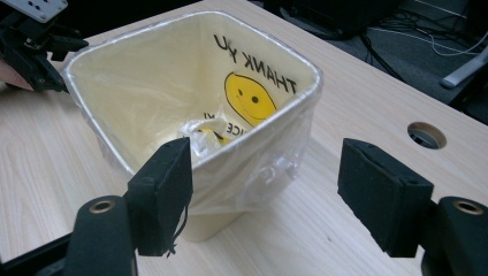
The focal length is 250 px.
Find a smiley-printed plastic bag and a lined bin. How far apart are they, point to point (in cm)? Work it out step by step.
Smiley-printed plastic bag: at (173, 86), depth ≈ 28.9 cm
Lined bin: at (196, 121), depth ≈ 28.2 cm
Offset in the image plane ≈ 4.9 cm
Depth offset = 28.9 - 28.2 = 0.7 cm
Total distance = sqrt(offset in the image plane^2 + depth offset^2) = sqrt(4.9^2 + 0.7^2) = 4.9 cm
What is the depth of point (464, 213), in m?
0.06
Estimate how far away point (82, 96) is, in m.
0.18
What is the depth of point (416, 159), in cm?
32.2
